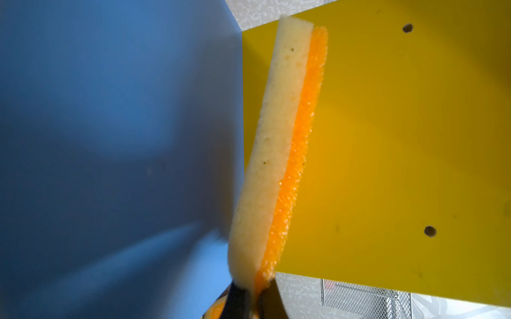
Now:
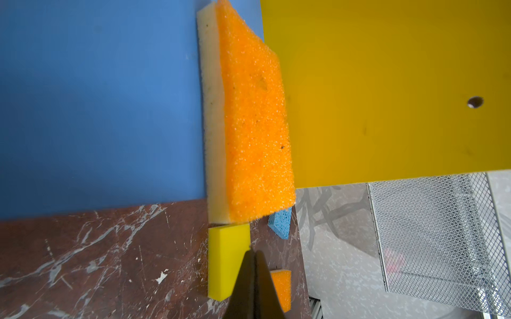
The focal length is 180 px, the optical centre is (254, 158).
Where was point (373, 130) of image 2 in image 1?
[343, 230]
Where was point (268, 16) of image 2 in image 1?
[249, 64]
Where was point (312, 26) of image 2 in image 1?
hidden
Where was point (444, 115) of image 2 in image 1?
[404, 235]
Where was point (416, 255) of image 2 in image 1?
hidden
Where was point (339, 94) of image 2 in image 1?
[316, 183]
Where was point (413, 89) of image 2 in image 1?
[383, 203]
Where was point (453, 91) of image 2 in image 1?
[414, 216]
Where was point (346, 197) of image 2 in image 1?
hidden
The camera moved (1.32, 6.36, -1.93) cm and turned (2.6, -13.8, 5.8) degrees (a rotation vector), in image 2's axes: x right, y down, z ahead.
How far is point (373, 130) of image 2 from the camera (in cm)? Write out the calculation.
Same point in image 1: (343, 230)
Lens distortion: small
Without the rotation = (343, 230) rotated by (-2.6, 13.8, -5.8) degrees = (418, 240)
Parallax in y = 240 − 130 = 110 px
Pixels from centre = 240 − 158 = 82 px
Depth = (focal length × move down − pixels from centre × move ahead) ÷ parallax = (180 × 6.36 − 82 × (-1.93)) ÷ 110 = (1144.8 − (-158.26)) ÷ 110 = 1303.06 ÷ 110 = 11.8 cm
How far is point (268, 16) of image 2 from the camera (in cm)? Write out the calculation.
Same point in image 1: (249, 64)
Lens distortion: small, but non-square pixels can throw off triangulation
Depth ≈ 18.5 cm
